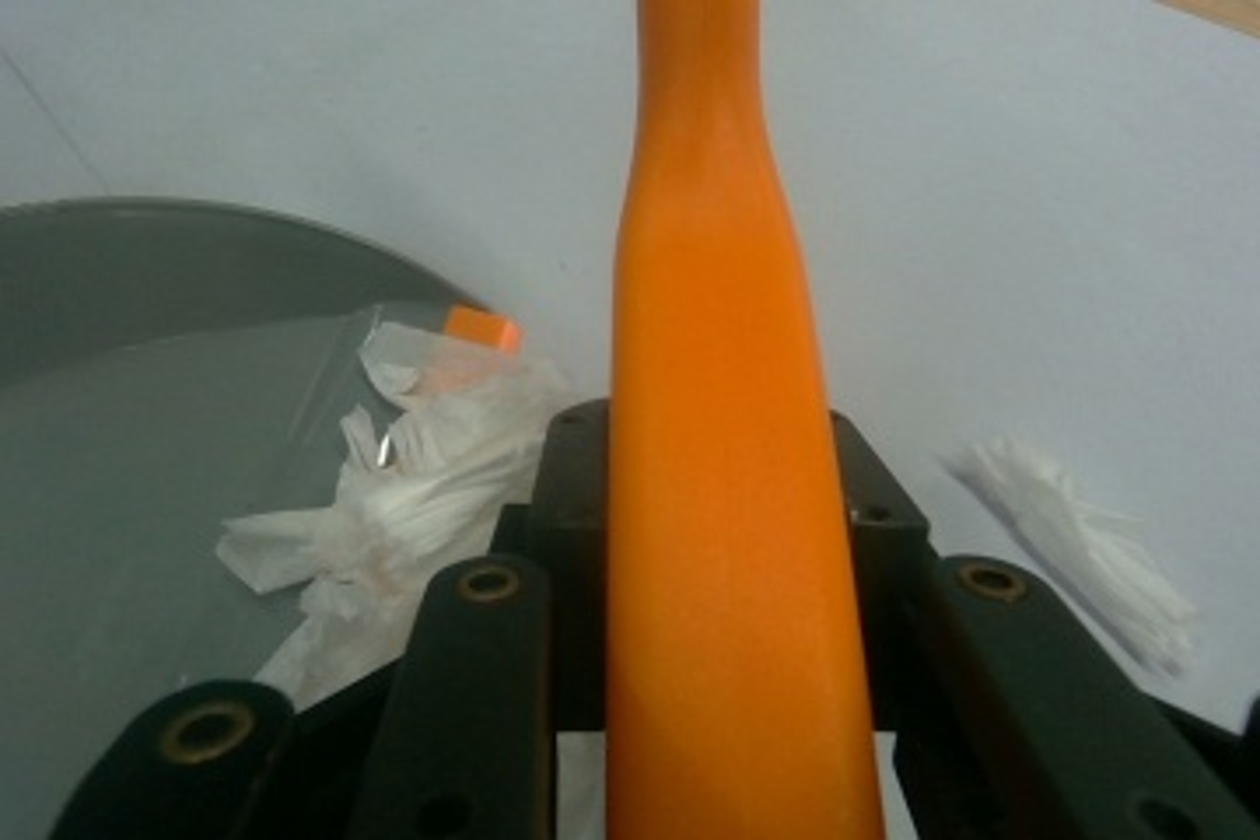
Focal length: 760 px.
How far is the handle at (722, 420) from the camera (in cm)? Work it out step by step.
Actual size ≈ 2.3 cm
Opposite edges: (611, 424), (828, 417)
Size in pixels = √((828 - 611)² + (424 - 417)²) = 217 px
Depth = focal length · actual size / size in pixels = 760 · 2.3 / 217 = 8.1 cm
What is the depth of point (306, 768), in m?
0.061
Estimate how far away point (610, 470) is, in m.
0.081
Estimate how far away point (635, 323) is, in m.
0.088
